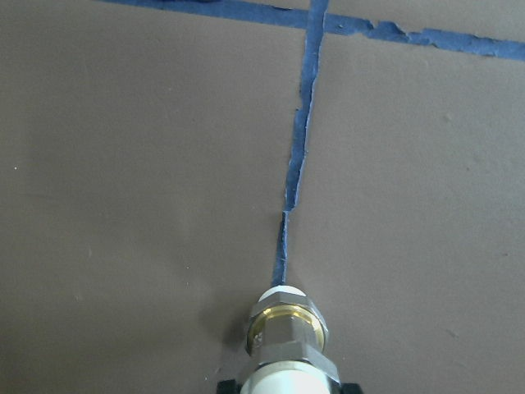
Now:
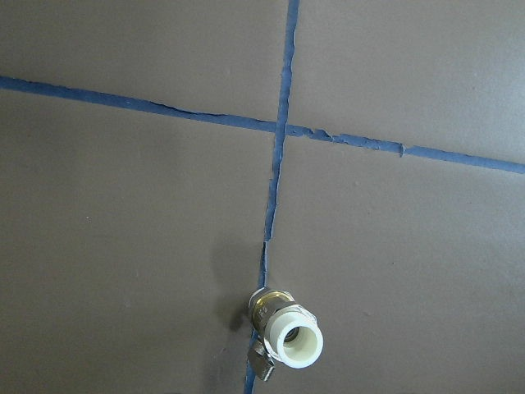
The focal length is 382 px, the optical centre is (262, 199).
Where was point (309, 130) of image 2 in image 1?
[367, 22]
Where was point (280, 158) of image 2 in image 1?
[314, 73]
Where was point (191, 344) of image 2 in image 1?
[170, 358]
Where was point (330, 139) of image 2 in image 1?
[404, 38]
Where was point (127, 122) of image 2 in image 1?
[65, 18]
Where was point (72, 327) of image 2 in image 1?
[5, 322]
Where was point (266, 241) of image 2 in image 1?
[286, 211]
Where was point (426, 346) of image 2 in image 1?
out of view
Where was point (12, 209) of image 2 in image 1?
out of view
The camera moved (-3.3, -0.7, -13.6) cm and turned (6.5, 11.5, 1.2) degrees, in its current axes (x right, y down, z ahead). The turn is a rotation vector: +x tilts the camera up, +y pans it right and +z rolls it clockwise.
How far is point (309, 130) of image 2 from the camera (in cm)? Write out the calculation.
Match in image 1: (367, 22)
Lens distortion: small
Without the rotation = (367, 22) rotated by (-6.5, -11.5, -1.2) degrees = (282, 76)
Parallax in y = 76 - 130 = -54 px
Pixels from centre = 76 - 199 = -123 px
Depth = (focal length * move down - pixels from centre * move ahead) / parallax = (382 * (-0.7) - (-123) * (-13.6)) / (-54) = (-267.4 - 1672.8) / (-54) = -1940.2 / (-54) = 35.9 cm
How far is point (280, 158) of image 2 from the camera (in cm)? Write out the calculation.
Match in image 1: (314, 73)
Lens distortion: small
Without the rotation = (314, 73) rotated by (-6.5, -11.5, -1.2) degrees = (234, 120)
Parallax in x = 234 - 280 = -46 px
Pixels from centre = 234 - 262 = -28 px
Depth = (focal length * move right - pixels from centre * move ahead) / parallax = (382 * (-3.3) - (-28) * (-13.6)) / (-46) = (-1260.6 - 380.8) / (-46) = -1641.4 / (-46) = 35.7 cm
